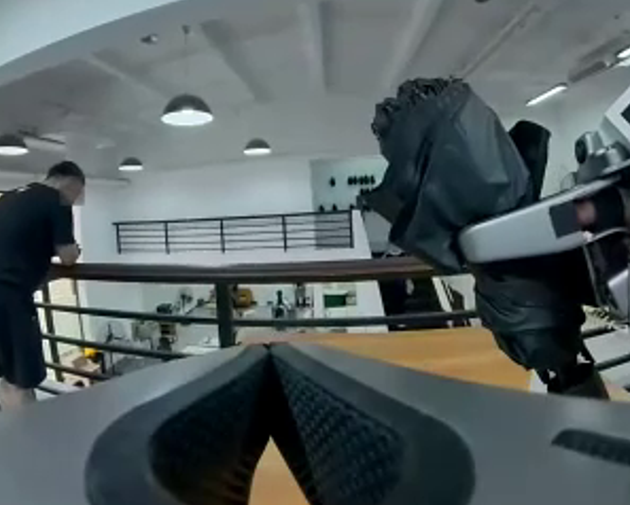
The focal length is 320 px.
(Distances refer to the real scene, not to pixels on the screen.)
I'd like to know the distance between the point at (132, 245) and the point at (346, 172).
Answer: Around 18.5 feet
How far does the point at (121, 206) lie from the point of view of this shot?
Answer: Around 23.1 feet
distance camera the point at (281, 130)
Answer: Around 22.0 feet
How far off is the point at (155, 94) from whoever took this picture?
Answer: Around 15.7 feet
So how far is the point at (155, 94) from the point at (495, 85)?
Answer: Around 22.9 feet
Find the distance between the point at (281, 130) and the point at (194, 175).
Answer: Around 7.6 feet
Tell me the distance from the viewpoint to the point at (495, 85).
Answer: Around 19.8 feet
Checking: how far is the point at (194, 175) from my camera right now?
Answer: Around 22.7 feet
